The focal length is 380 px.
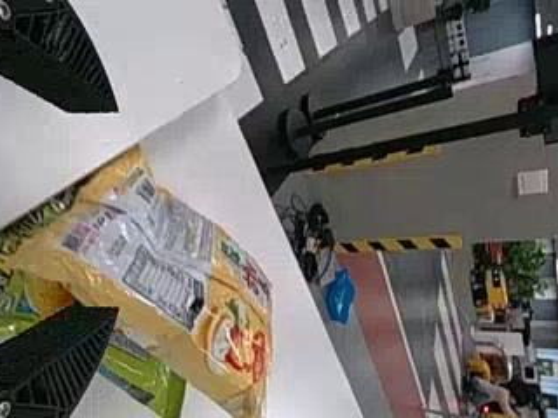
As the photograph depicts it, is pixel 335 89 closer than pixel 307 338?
No

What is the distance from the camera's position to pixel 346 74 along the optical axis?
345.3cm

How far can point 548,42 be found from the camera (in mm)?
1171

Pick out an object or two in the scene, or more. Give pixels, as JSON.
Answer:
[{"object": "yellow bag", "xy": [164, 262]}]

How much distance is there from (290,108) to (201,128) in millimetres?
1875

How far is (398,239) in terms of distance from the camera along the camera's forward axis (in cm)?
240.6

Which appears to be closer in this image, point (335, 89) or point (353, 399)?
point (353, 399)

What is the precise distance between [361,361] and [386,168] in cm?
161.3

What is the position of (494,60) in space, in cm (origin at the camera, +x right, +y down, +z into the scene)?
(716.4, -499.2, 1308.7)

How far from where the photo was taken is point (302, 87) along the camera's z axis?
2.58m

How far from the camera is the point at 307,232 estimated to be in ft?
7.52

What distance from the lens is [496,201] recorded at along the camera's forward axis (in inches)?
81.85

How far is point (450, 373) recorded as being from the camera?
645.0 cm

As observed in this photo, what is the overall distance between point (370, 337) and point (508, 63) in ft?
43.40

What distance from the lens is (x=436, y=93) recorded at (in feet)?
6.32

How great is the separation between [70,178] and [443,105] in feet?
8.56

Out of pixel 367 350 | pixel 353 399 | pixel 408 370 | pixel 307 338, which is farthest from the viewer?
pixel 408 370

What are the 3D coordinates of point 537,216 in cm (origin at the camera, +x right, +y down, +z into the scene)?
(132.7, 4.0, 203.5)
